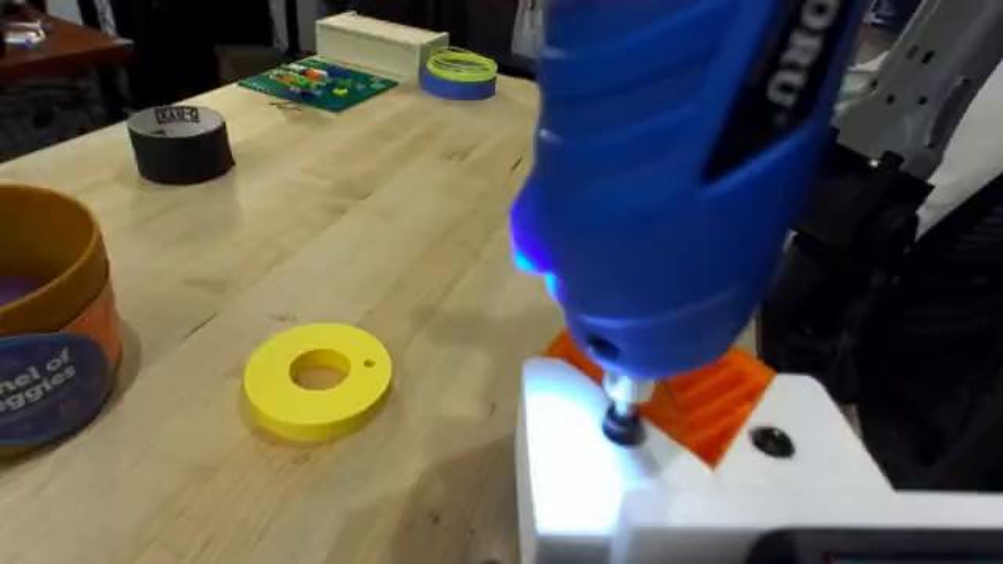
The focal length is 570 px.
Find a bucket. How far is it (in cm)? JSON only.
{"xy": [47, 337], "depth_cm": 27.3}
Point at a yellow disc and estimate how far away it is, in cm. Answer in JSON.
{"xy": [318, 376], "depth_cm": 37.2}
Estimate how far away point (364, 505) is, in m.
0.305
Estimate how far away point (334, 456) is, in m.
0.327
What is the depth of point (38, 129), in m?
2.567
